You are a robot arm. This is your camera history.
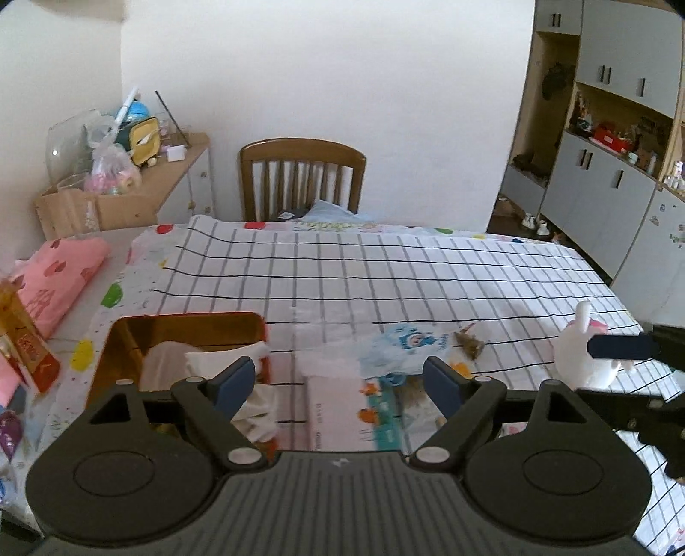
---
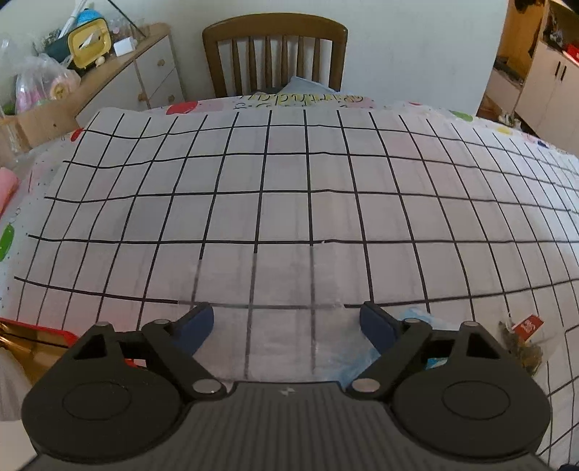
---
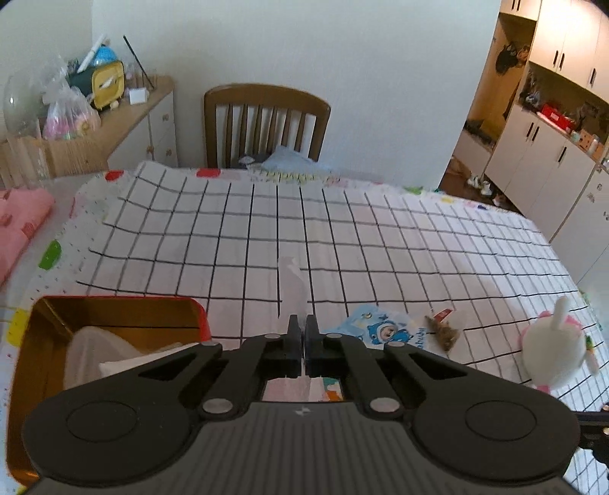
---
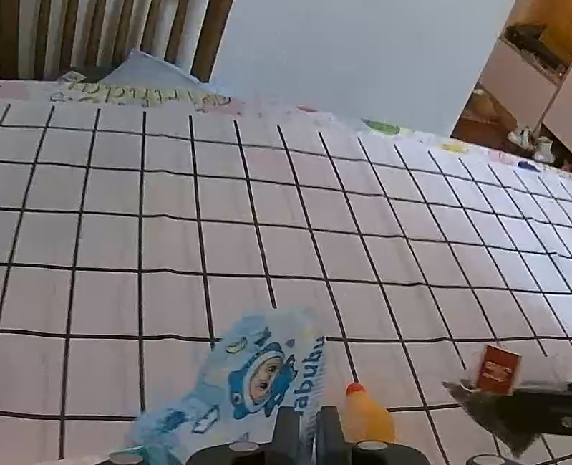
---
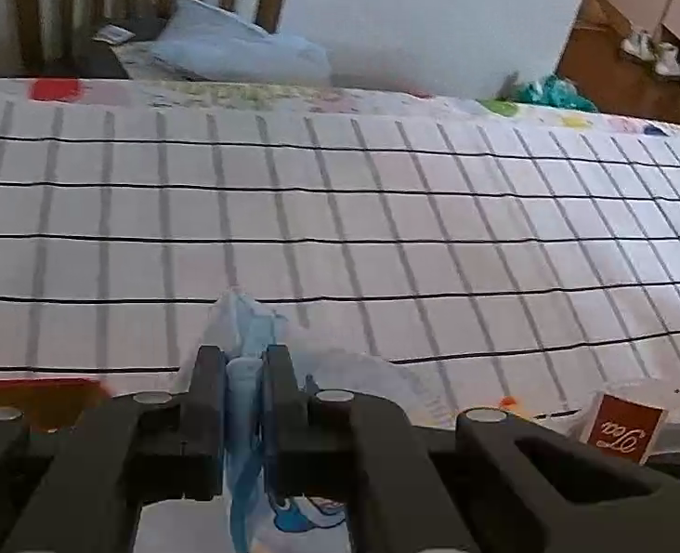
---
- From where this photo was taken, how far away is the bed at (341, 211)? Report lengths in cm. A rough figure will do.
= 48
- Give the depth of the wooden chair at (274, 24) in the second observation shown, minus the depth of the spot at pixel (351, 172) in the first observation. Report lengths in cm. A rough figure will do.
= -50
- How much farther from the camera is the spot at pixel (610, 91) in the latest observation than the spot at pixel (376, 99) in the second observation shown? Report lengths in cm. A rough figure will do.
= 204
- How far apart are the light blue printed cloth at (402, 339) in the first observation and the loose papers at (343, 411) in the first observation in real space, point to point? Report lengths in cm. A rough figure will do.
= 13
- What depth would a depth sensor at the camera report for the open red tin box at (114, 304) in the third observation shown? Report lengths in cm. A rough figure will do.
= 21
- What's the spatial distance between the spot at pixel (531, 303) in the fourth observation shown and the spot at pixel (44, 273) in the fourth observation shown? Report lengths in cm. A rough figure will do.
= 34
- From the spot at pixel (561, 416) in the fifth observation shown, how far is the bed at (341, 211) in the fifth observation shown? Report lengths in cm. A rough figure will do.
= 20
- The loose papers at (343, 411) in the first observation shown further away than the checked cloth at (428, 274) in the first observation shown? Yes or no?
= No
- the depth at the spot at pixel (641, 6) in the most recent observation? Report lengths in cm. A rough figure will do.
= 261
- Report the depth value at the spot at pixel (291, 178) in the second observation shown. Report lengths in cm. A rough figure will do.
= 22
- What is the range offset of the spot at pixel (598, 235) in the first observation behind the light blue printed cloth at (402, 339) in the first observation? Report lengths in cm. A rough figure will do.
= 139
